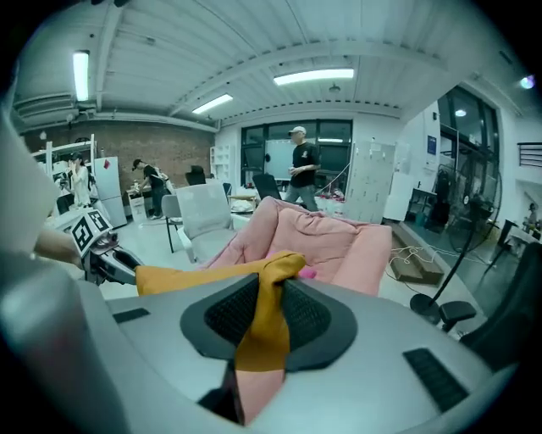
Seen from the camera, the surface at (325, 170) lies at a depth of 3.3 meters.
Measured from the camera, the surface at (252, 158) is 4.1 meters away.
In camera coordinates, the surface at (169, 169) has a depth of 3.1 meters.
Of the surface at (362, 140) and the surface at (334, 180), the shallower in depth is the surface at (362, 140).
